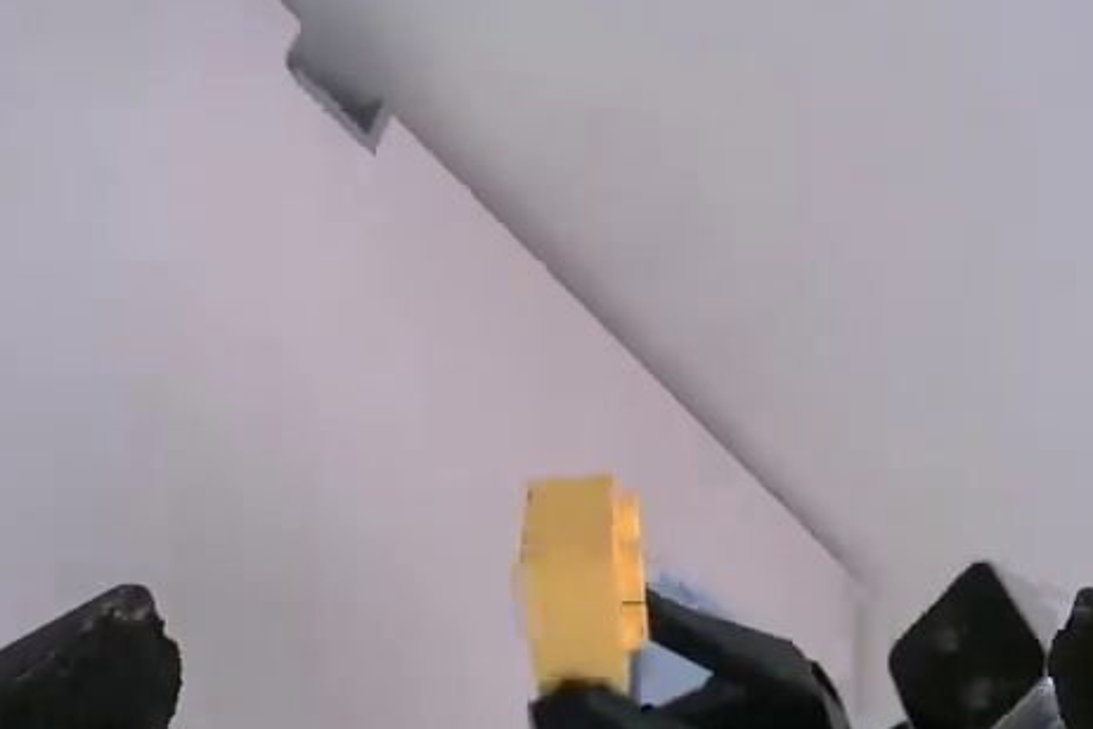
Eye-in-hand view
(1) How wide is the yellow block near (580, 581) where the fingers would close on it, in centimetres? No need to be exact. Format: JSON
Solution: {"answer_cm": 3}
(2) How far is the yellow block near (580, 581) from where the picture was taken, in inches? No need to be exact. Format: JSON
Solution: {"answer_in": 7}
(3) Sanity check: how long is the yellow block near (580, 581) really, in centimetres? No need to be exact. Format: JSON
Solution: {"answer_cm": 4}
